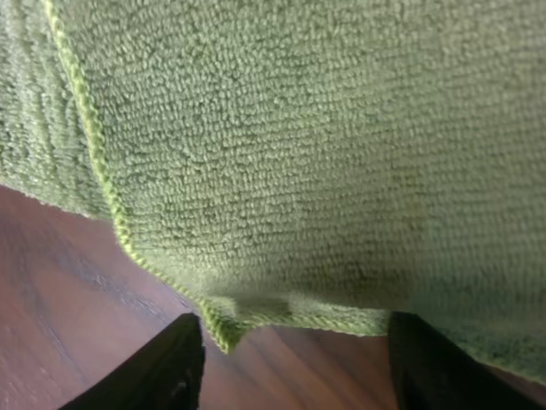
the cloth at pixel (x=352, y=160) separation from fingertips	50mm
